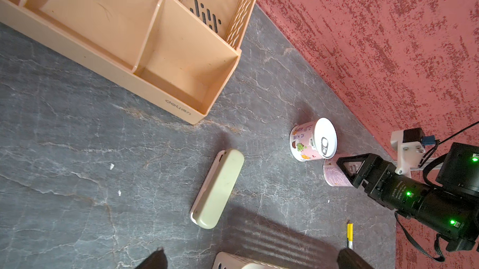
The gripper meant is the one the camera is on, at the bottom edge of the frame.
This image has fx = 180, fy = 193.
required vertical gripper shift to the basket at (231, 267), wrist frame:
Down by 12 cm
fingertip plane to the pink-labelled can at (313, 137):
25 cm
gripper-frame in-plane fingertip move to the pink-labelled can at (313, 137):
Right by 11 cm, down by 3 cm
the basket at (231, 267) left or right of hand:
Left
